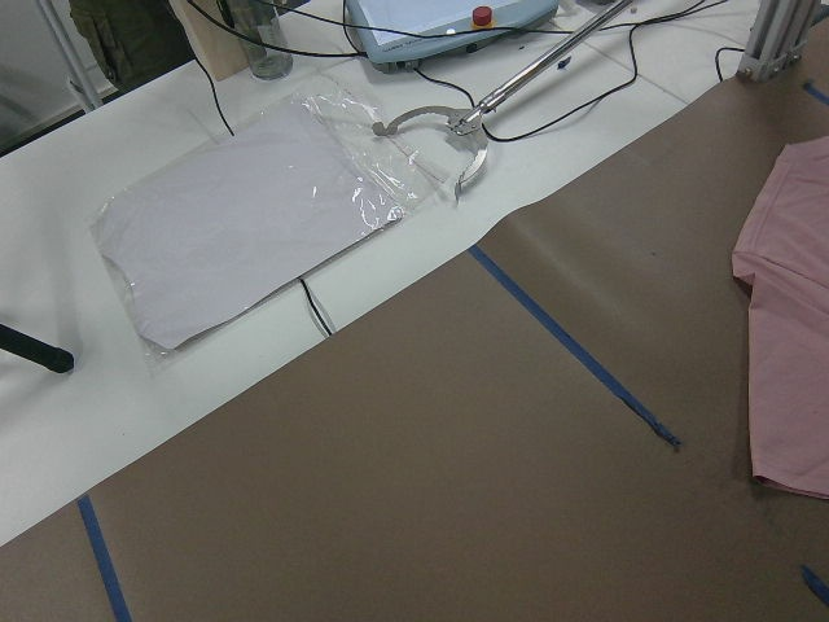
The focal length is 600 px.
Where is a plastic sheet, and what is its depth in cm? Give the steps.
Location: (235, 220)
Opposite edges: (128, 282), (382, 139)
Apparent span = sqrt((382 - 128)**2 + (282 - 139)**2) = 291 px
Real span ~ 38.0 cm
Distance from the camera = focal length * real span / apparent span = 600 * 38.0 / 291 = 78.4 cm
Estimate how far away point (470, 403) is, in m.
0.49
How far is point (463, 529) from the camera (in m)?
0.44
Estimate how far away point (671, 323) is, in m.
0.51
